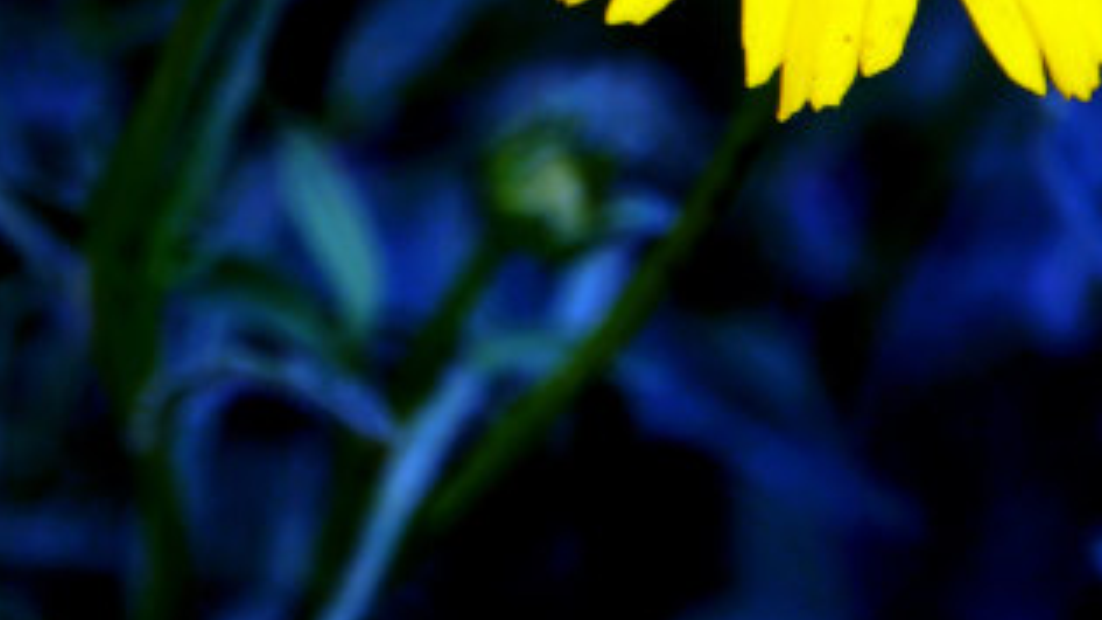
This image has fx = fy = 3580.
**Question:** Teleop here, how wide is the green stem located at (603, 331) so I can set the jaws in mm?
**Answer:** 2 mm

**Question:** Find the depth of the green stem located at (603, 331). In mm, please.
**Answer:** 221 mm

